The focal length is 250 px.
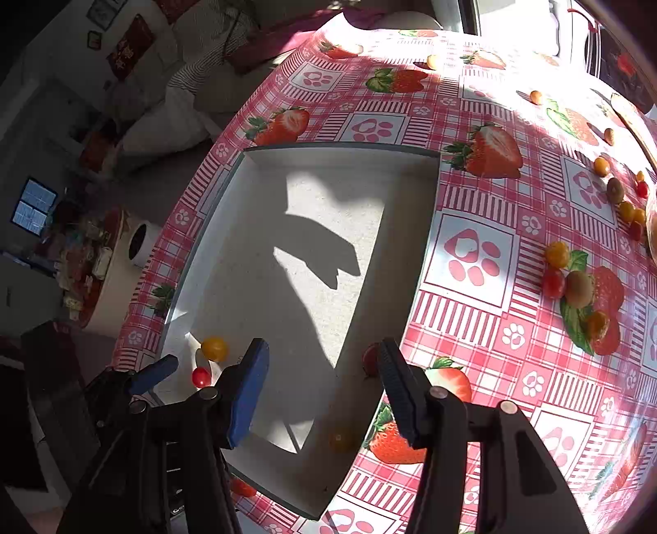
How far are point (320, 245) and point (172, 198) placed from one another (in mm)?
1413

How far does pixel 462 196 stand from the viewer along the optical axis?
18.3 cm

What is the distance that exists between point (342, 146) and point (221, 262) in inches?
6.64

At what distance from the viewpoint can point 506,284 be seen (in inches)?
5.98

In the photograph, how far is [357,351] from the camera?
0.582 feet

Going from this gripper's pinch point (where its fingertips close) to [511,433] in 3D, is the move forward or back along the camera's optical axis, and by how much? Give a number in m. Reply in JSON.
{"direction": "back", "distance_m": 0.083}

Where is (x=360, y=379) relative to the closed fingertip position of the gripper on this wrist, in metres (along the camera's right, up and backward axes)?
(0.026, -0.034, -0.041)

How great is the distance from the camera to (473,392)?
140 millimetres

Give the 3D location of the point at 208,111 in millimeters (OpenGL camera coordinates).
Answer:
(-487, 725, -823)

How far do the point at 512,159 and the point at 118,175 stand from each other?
307.0 centimetres

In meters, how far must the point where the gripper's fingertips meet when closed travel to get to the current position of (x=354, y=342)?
0.056

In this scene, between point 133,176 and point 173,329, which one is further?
point 133,176

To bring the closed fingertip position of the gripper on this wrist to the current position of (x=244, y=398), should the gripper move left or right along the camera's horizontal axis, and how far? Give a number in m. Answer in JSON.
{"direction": "left", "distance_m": 0.027}

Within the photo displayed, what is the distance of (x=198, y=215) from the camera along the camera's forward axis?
0.864ft

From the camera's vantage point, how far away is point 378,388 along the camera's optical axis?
0.163m

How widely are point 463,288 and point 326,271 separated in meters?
0.109

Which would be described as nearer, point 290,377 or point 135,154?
point 290,377

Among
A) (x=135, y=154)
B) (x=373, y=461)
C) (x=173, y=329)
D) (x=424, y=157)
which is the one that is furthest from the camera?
(x=135, y=154)

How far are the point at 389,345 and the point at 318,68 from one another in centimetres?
43.5

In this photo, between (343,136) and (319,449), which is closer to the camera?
(319,449)

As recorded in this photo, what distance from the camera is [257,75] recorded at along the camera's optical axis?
2.169 ft

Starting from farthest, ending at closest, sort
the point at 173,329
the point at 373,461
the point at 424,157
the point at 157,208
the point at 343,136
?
the point at 157,208
the point at 343,136
the point at 173,329
the point at 424,157
the point at 373,461

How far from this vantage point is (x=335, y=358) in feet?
0.594

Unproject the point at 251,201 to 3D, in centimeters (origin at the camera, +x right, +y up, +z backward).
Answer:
(-7.9, 8.9, -26.5)

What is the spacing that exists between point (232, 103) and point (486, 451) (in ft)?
3.631

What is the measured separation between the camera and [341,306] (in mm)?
192

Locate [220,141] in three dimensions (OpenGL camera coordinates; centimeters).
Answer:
(-12.1, 16.6, -25.0)
